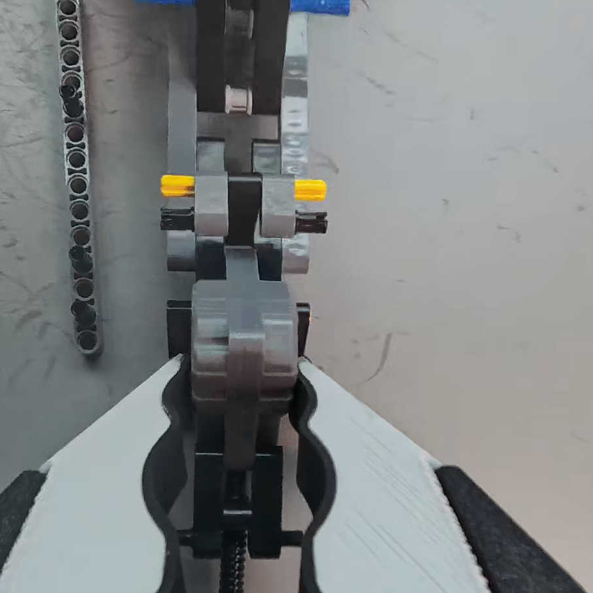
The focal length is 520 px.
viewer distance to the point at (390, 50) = 209 millimeters
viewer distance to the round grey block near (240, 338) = 111 millimeters
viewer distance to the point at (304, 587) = 66 millimeters
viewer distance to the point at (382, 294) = 185 millimeters
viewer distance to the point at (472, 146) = 206 millimeters
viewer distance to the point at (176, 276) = 172 millimeters
